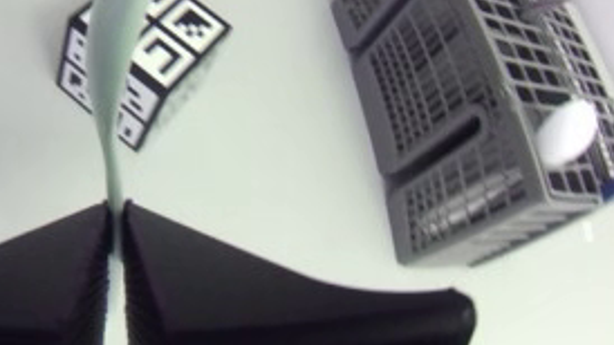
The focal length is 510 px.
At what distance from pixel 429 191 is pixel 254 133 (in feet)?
0.373

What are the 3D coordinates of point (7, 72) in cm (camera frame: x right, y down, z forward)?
(-16.1, -5.2, 23.9)

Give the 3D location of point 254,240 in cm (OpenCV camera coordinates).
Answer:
(-2.8, 3.7, 27.9)

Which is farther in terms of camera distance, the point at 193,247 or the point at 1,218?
the point at 1,218

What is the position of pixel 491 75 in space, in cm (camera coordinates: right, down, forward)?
(10.1, -4.6, 25.8)

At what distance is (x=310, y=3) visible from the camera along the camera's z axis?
0.384 metres

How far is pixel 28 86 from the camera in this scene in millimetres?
242

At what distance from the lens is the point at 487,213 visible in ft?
0.871

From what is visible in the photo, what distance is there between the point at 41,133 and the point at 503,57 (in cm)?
24.9

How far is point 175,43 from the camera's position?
0.753 ft

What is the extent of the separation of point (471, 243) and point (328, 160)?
107 millimetres

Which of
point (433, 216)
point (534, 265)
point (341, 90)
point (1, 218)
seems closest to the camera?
point (1, 218)

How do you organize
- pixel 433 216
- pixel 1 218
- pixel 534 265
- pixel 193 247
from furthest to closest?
pixel 534 265
pixel 433 216
pixel 1 218
pixel 193 247

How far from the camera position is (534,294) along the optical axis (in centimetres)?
38.8

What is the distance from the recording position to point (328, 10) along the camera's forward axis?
391 mm

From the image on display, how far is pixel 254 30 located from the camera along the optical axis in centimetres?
34.2

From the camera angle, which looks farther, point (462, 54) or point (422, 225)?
point (422, 225)

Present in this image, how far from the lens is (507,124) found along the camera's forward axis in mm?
249

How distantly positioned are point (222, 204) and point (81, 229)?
202mm

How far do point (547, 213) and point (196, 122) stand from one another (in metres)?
0.210

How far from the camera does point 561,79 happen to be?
0.289 metres

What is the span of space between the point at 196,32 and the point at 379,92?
15.1cm
